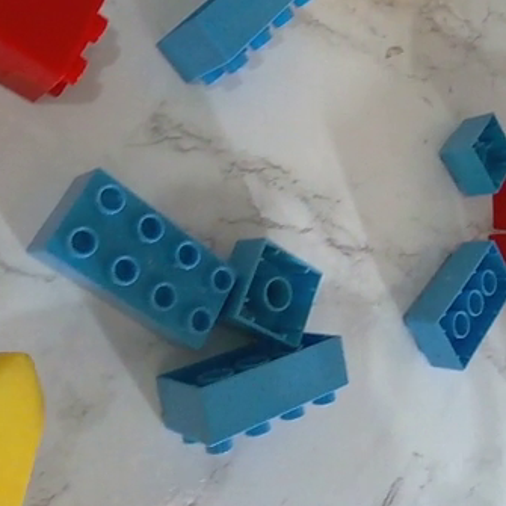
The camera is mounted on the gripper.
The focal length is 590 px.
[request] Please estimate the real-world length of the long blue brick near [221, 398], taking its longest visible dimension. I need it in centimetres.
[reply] 6.8 cm.
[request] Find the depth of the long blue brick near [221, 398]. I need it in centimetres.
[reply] 19.1 cm.
